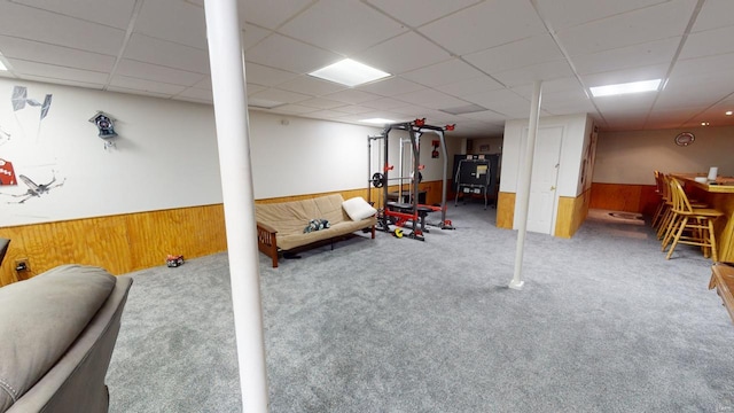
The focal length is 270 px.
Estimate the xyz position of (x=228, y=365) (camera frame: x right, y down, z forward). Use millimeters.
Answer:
(-941, 1082, 1850)

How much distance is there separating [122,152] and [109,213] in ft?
2.51

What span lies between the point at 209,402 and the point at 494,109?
4775mm

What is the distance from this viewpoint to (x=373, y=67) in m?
2.38

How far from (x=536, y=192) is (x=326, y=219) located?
12.9 ft

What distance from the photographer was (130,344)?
6.74 feet

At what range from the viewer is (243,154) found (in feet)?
3.17

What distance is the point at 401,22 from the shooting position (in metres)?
1.64

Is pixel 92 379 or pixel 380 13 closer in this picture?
pixel 92 379

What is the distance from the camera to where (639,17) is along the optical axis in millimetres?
1562

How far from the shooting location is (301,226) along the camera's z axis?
4457 millimetres

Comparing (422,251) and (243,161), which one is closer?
(243,161)

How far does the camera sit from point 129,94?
3264 millimetres

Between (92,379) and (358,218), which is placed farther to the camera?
(358,218)

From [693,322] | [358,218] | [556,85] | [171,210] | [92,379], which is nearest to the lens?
[92,379]

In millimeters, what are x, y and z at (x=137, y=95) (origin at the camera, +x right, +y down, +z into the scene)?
(-2809, -1352, 3316)

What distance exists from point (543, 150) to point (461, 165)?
3646 millimetres

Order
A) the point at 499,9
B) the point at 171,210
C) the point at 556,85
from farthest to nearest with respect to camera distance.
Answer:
the point at 171,210
the point at 556,85
the point at 499,9

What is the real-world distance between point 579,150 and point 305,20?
495 cm

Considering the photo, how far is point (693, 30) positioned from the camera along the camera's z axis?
169 centimetres

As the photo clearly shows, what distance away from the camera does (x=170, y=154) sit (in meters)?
3.63

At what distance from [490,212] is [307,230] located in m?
5.11

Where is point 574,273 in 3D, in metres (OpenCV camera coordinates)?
(2.50, 0.81, 3.28)
